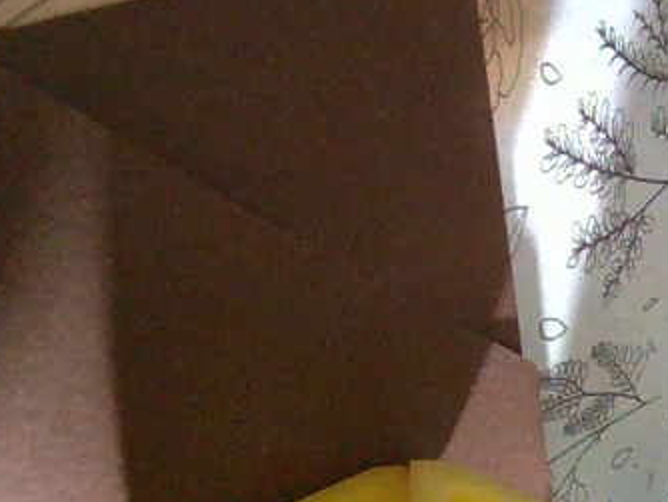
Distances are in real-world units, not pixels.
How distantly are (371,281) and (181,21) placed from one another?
0.108 feet

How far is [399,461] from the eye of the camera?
0.092m

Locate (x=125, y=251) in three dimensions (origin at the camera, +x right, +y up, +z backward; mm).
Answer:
(-17, 0, -66)

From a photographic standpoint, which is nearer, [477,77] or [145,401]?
[145,401]

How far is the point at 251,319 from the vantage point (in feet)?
0.246

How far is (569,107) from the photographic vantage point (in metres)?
0.107

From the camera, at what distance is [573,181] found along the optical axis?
0.111 meters

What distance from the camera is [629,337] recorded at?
129mm

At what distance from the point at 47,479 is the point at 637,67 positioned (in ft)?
0.325

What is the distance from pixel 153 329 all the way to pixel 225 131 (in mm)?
19

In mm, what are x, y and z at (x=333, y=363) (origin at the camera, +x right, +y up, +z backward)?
(0, -12, -83)

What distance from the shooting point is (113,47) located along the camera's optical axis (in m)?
0.065

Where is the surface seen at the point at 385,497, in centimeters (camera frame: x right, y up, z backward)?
(0.5, -2.6, -8.2)

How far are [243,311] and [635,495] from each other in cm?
9.9

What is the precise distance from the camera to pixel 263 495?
8.0cm

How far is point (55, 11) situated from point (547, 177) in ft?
0.225

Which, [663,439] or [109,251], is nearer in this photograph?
[109,251]

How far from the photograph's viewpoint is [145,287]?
6.8 cm

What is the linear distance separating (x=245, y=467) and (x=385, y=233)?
2.9cm

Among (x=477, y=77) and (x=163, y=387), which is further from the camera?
(x=477, y=77)

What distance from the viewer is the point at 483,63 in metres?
0.094

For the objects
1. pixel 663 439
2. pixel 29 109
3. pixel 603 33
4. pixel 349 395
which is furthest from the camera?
pixel 663 439

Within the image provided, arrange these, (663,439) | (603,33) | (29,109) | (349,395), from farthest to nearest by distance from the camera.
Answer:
(663,439)
(603,33)
(349,395)
(29,109)
